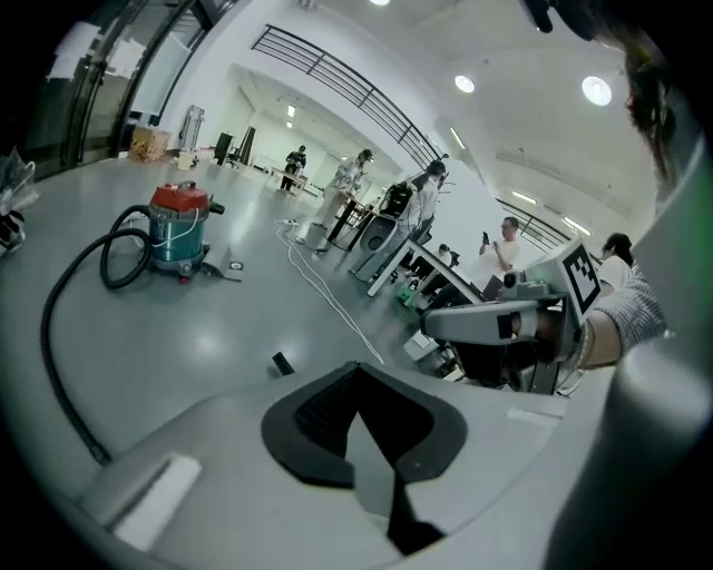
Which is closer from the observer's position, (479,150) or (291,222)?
(291,222)

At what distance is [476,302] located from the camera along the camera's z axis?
1.013 metres

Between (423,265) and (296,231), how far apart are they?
2630mm

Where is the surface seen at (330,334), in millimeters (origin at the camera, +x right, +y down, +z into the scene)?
(-168, 345, 1064)

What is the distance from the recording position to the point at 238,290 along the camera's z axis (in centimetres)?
89.4

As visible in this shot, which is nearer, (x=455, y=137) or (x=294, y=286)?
(x=294, y=286)

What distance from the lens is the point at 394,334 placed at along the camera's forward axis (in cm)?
152.1

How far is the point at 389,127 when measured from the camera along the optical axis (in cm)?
375.1

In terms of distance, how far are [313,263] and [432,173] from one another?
1614 mm

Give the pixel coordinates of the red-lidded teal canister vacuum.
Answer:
(179, 228)

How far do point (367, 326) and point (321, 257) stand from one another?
1016 mm

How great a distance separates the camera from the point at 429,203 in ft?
5.310

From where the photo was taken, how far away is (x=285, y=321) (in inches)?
37.04

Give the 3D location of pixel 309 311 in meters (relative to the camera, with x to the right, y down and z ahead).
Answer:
(-0.323, 0.203, 1.126)

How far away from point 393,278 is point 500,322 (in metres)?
2.820

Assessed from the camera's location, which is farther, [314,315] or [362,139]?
[362,139]

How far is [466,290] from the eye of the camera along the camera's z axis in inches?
42.65

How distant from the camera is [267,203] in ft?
8.268
